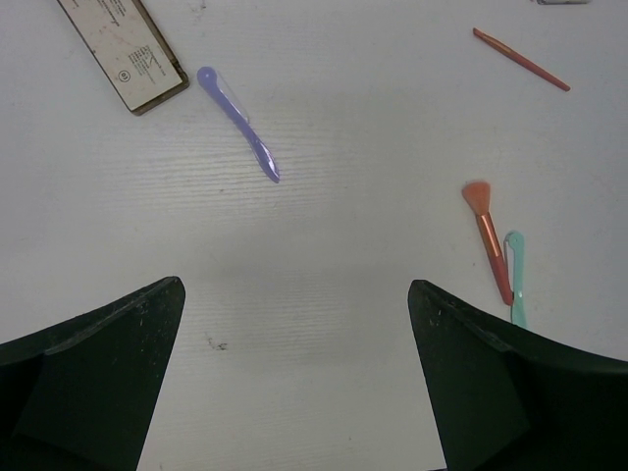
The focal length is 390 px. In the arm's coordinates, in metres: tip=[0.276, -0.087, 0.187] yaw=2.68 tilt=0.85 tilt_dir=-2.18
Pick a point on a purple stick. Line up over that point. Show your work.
Purple stick: pixel (238, 122)
Going straight down, the gripper lands at: (271, 252)
Gap right in the image ≈ -0.025 m
Gap up in the image ≈ 0.105 m
Image right, in the arm's axes = (cos(yaw), sin(yaw)) = (cos(2.68), sin(2.68)) = (-0.895, 0.445)
Image up, in the arm's axes = (-sin(yaw), cos(yaw)) = (-0.445, -0.895)
Move = gap right × image right + gap up × image up = -0.025 × (-0.895, 0.445) + 0.105 × (-0.445, -0.895) = (-0.024, -0.105) m
Goal = tip + move = (0.276, -0.087) + (-0.024, -0.105) = (0.252, -0.192) m
Distance to move = √((-0.024)² + (-0.105)²) = 0.108 m
Already lined up (within 0.02 m)? 0.108 ≥ 0.02, so no
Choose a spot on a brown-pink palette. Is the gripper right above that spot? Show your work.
Brown-pink palette: pixel (122, 49)
Going straight down, the gripper lands at: (271, 252)
Gap right in the image ≈ -0.111 m
Gap up in the image ≈ 0.153 m
Image right, in the arm's axes = (cos(yaw), sin(yaw)) = (cos(2.68), sin(2.68)) = (-0.895, 0.445)
Image up, in the arm's axes = (-sin(yaw), cos(yaw)) = (-0.445, -0.895)
Move = gap right × image right + gap up × image up = -0.111 × (-0.895, 0.445) + 0.153 × (-0.445, -0.895) = (0.031, -0.186) m
Goal = tip + move = (0.276, -0.087) + (0.031, -0.186) = (0.307, -0.273) m
Distance to move = √(0.031² + (-0.186)²) = 0.189 m
Lined up (within 0.02 m)? 0.189 ≥ 0.02, so no
